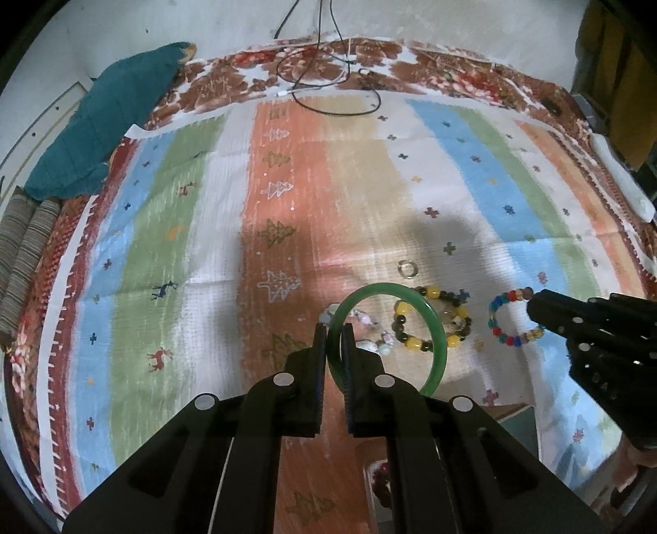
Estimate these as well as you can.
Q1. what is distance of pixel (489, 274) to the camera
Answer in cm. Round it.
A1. 26 cm

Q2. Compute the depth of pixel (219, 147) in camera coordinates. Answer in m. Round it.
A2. 0.36 m

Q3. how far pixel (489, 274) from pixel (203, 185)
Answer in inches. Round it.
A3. 16 in

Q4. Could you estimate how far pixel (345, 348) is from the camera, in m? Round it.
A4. 0.10 m

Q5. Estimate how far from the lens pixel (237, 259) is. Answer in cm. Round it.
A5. 26 cm

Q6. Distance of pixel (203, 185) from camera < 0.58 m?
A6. yes

